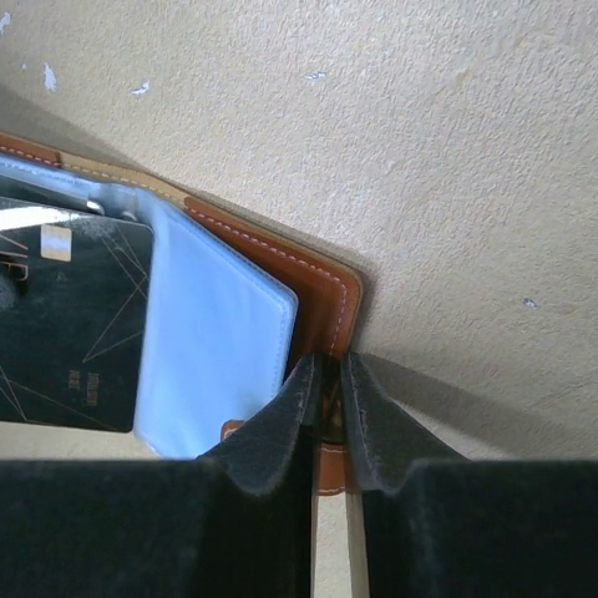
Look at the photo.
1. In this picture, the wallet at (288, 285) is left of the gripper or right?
left
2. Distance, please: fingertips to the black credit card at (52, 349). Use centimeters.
9.7
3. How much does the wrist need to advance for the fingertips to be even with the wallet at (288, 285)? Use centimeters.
1.4
